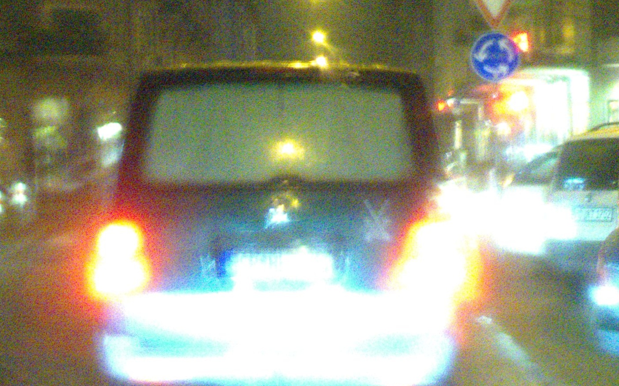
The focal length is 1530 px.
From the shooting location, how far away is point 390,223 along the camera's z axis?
7.52 metres

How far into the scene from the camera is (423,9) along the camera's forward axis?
18336mm

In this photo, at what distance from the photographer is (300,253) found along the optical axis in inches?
294

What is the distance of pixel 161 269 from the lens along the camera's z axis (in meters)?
7.49

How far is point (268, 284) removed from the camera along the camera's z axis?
294 inches

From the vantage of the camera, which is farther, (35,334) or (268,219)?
(35,334)

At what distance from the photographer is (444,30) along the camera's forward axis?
1839 centimetres

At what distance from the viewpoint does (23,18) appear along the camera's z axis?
2050 inches

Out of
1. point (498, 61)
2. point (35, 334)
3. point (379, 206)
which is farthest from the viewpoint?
point (498, 61)

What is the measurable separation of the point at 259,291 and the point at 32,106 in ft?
151

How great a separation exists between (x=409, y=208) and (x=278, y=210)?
640mm

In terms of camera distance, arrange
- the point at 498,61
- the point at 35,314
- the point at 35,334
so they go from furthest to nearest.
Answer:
the point at 498,61 → the point at 35,314 → the point at 35,334

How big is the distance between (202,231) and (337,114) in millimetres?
878

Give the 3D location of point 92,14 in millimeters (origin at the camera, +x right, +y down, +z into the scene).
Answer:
(-7493, -6160, 52945)

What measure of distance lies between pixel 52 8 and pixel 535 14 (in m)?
36.2

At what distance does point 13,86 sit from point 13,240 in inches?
1195

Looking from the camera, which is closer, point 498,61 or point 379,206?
point 379,206

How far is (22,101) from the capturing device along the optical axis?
52.2 metres

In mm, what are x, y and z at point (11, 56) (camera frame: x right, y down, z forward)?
(-10125, -4611, 52167)

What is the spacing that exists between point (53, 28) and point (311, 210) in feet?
150

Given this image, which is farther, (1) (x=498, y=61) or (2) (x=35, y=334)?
(1) (x=498, y=61)

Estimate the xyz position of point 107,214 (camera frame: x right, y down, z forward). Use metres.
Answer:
(-1.00, 0.11, 7.63)

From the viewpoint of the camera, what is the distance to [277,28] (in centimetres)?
755
